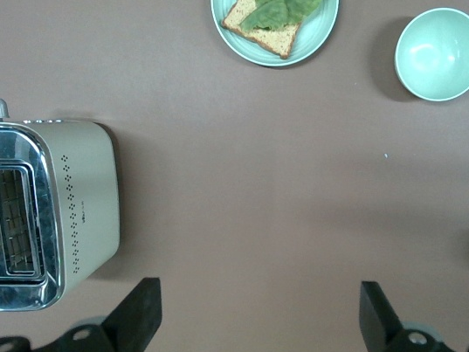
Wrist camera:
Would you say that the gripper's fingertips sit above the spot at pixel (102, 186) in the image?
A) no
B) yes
A
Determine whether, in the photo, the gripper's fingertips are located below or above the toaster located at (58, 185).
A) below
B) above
A
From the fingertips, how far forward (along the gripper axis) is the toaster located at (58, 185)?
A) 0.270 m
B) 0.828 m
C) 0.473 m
A
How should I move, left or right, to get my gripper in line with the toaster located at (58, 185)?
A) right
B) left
B
